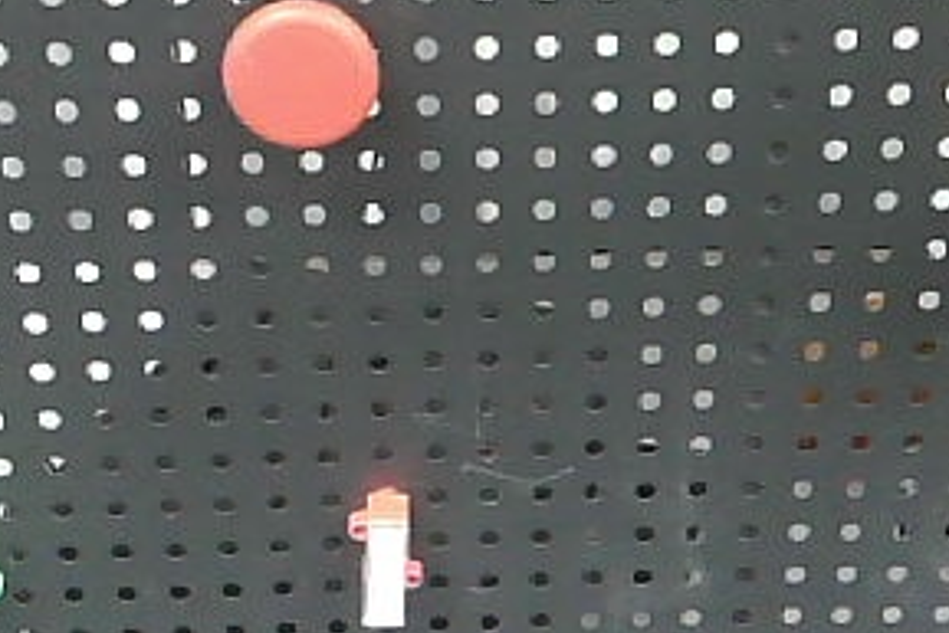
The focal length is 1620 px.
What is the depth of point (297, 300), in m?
0.453
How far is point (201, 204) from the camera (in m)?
0.437
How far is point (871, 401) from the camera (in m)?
0.474
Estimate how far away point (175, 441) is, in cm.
46.9
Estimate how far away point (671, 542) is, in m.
0.494
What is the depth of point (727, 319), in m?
0.461
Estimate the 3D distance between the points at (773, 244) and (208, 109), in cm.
15.9
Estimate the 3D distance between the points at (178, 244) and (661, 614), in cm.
19.0
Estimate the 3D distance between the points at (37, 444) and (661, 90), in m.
0.206
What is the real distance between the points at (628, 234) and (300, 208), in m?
0.091
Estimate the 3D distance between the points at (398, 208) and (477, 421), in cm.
7.2
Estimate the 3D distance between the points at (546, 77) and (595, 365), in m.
0.089
